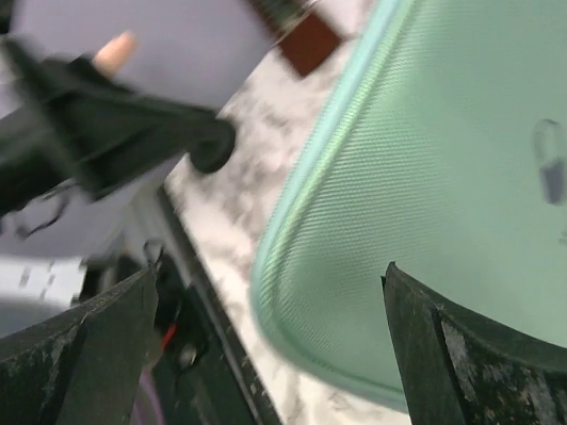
### Camera-to-point (19,158) range (inches)? Answer in a sentence.
The distance between the lens and point (19,158) is 10.8 inches.

### Which of point (485,394) and point (172,358) is at the greater distance from the camera? Answer in a sentence.
When point (485,394) and point (172,358) are compared by camera distance, the farther is point (172,358).

### how far away is point (67,356) from the camera in this shot
In inches, please. Answer in a sentence.
The estimated depth of point (67,356) from the camera is 3.5 inches.

### Who is nearer to the camera, point (200,79) or point (33,291)? Answer in a sentence.
Of point (200,79) and point (33,291), the camera is closer to point (33,291).

### Give the depth of point (108,151) relative to the camera. In inches, please. Answer in a sentence.
Point (108,151) is at a depth of 9.9 inches.

### Give an estimate of the distance between point (200,79) and point (485,394). In inches, please. Answer in a sentence.
From point (200,79) to point (485,394) it is 28.6 inches.

### How far from point (33,291) is point (108,151) (inches)? Answer in a sentence.
The distance separating point (108,151) and point (33,291) is roughly 13.8 inches.

